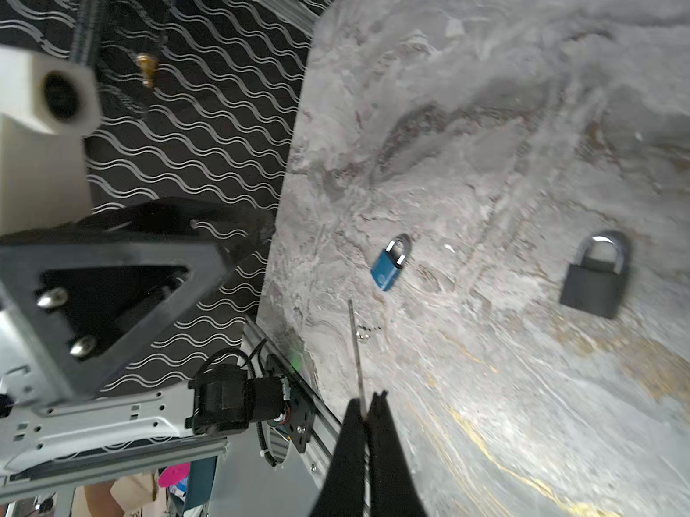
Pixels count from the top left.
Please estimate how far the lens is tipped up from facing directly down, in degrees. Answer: 57°.
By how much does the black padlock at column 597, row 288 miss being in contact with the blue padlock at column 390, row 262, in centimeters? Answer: 16.6 centimetres.
